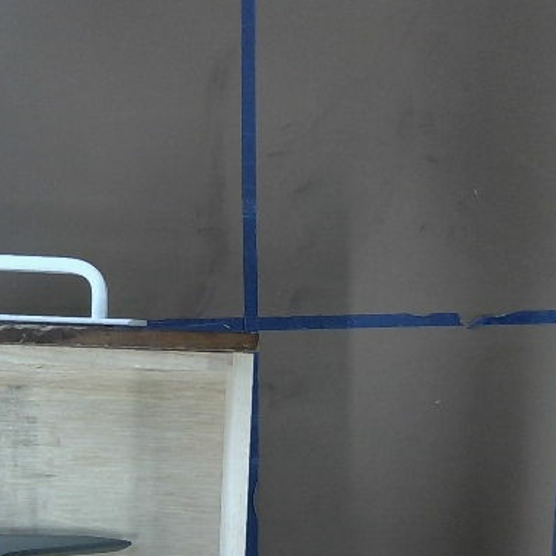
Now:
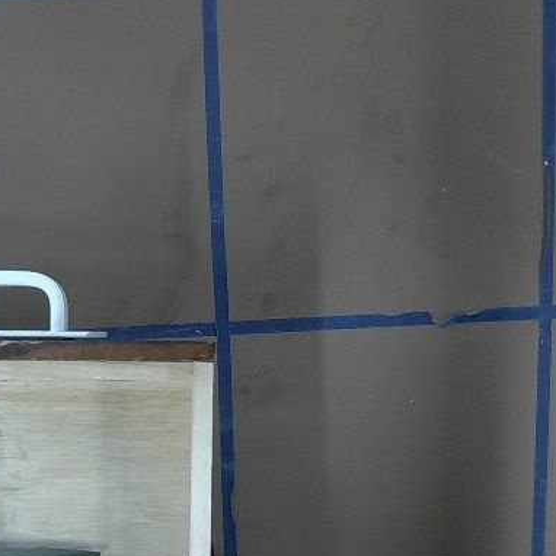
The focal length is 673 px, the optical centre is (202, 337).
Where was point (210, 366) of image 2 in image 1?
[250, 357]
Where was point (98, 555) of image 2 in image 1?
[129, 544]
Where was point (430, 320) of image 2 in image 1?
[457, 322]
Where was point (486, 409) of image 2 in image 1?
[512, 412]
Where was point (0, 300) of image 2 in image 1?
[31, 290]
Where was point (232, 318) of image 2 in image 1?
[261, 313]
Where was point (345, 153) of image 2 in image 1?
[379, 152]
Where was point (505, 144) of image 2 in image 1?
[538, 148]
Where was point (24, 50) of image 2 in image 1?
[62, 41]
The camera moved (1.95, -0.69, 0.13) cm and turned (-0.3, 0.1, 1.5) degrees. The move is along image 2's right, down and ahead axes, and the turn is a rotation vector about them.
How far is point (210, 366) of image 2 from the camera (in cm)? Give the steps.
Same point in image 1: (250, 357)
Lens distortion: small
Without the rotation = (250, 357) rotated by (0.3, -0.1, -1.5) degrees = (249, 352)
Shift in x = 249 - 210 = 39 px
Pixels from centre = 249 - 202 = 47 px
Depth = (focal length * move right - pixels from centre * move ahead) / shift = (673 * 1.95 - 47 * 0.13) / 39 = (1312.35 - 6.11) / 39 = 1306.24 / 39 = 33.5 cm
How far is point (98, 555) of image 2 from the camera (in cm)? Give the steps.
Same point in image 1: (129, 544)
Lens distortion: small
Without the rotation = (129, 544) rotated by (0.3, -0.1, -1.5) degrees = (133, 542)
Shift in x = 133 - 98 = 35 px
Pixels from centre = 133 - 202 = -69 px
Depth = (focal length * move right - pixels from centre * move ahead) / shift = (673 * 1.95 - (-69) * 0.13) / 35 = (1312.35 - (-8.97)) / 35 = 1321.32 / 35 = 37.8 cm
